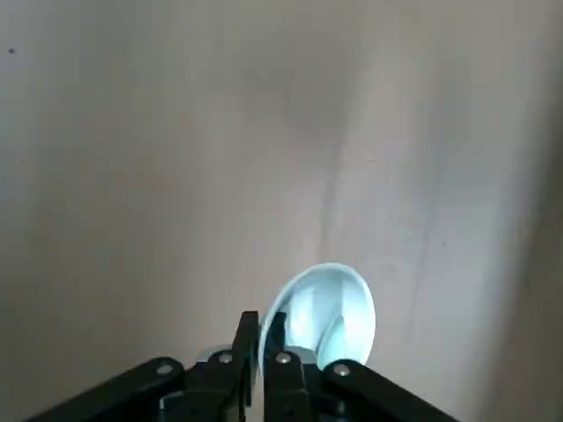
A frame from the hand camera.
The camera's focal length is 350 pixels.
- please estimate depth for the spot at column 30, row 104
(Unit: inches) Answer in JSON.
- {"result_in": 10.2}
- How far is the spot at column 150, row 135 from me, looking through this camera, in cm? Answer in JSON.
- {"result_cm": 29.8}
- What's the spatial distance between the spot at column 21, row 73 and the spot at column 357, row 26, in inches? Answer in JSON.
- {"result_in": 11.7}
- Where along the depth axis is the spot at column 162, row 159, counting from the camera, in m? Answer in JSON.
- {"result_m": 0.305}
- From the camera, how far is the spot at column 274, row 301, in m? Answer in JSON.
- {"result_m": 0.146}
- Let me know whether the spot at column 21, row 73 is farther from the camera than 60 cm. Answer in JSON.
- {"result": false}
